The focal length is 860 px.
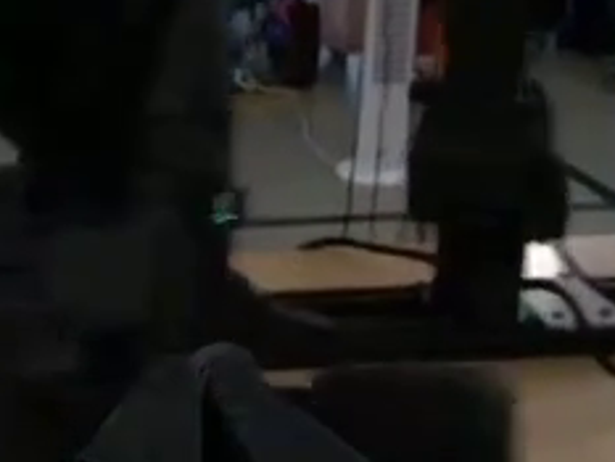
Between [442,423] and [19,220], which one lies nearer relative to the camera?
[442,423]

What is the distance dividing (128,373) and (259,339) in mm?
411

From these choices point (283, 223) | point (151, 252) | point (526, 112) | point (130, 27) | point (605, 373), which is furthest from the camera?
point (283, 223)

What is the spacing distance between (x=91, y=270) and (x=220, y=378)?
0.197ft

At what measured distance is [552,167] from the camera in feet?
1.808

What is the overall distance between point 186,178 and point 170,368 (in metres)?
0.106

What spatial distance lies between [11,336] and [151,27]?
84 mm

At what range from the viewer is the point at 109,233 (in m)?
0.160

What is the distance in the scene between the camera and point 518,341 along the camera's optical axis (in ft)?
1.929

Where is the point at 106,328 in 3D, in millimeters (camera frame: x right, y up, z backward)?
(-34, -17, -145)

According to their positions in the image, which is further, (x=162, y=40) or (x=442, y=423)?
(x=162, y=40)

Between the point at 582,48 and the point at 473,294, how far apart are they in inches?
187.30

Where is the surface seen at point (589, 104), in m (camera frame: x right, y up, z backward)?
(1.206, 0.557, -4.185)

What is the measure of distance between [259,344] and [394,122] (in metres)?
2.862

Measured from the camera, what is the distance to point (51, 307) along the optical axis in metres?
0.137

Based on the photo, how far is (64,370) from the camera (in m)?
0.136

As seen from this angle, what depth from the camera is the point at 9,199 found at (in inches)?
7.59

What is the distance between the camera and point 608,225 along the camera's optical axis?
2865 mm

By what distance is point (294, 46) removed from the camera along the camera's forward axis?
13.803 ft

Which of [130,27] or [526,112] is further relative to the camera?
[526,112]

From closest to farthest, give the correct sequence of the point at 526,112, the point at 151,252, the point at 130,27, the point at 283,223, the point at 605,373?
the point at 151,252, the point at 130,27, the point at 526,112, the point at 605,373, the point at 283,223

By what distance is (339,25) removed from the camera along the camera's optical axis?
4016mm

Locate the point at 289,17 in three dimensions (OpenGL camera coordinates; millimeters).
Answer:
(-104, 1008, -4164)
